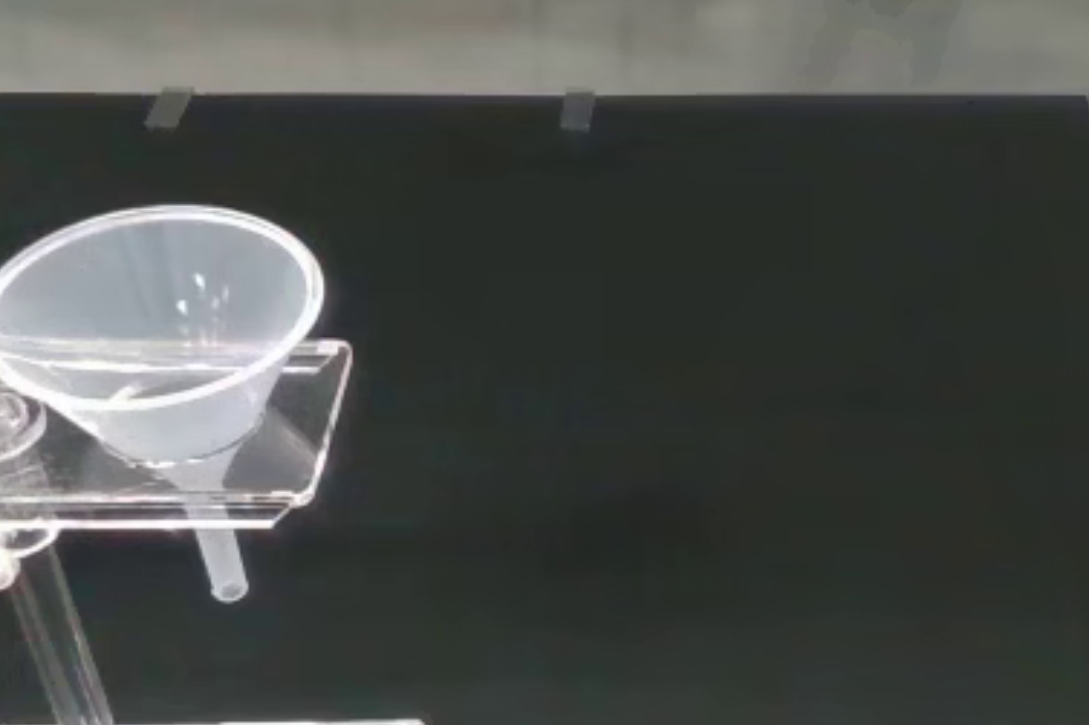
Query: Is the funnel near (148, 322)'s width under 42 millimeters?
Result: nope
